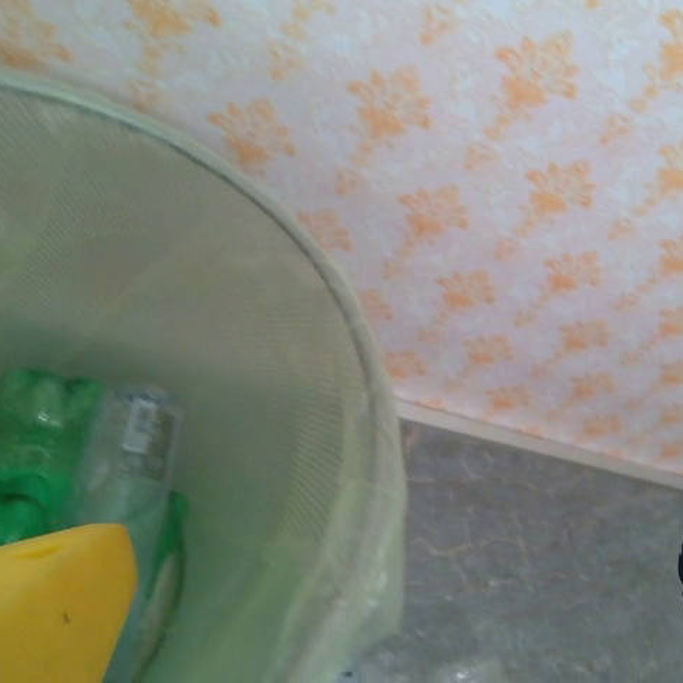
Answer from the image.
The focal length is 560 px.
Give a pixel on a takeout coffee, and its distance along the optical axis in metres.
I can't find the takeout coffee in this picture.
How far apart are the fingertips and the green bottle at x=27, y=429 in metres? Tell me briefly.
approx 0.309 m
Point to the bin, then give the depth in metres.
x=353, y=357, 0.233 m
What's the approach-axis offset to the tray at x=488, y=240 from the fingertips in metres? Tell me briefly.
I don't see any tray in this image.
